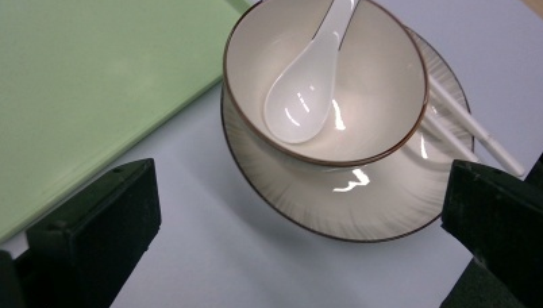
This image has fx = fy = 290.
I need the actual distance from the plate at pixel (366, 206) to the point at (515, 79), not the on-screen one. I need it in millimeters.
Around 205 mm.
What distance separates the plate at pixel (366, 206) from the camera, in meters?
Roughly 0.203 m.
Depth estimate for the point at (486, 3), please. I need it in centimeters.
Maybe 29.6 cm.
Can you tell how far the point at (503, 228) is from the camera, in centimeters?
6.9 cm, roughly.
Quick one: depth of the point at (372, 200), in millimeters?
Roughly 206 mm from the viewpoint.
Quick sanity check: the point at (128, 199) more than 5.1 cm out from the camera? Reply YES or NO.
YES
